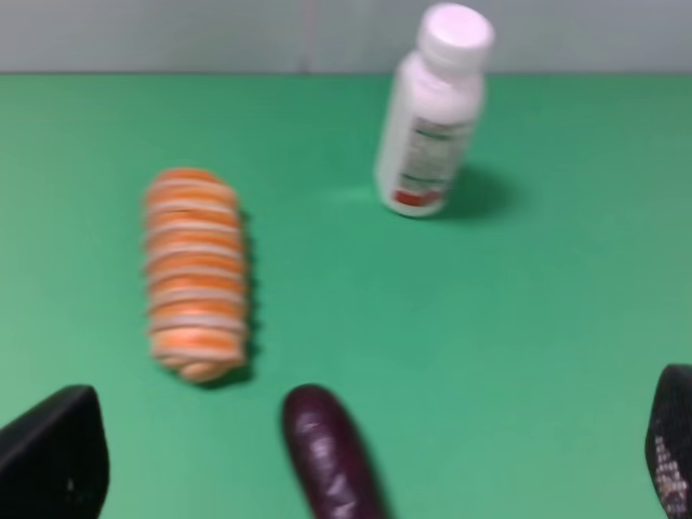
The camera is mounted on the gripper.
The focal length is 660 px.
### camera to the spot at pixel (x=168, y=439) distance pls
12.7 in

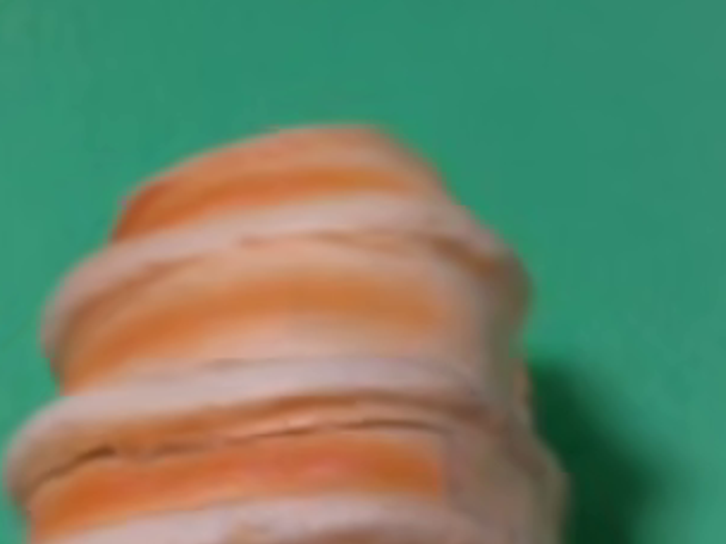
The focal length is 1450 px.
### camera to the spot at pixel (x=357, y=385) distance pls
6.0 in

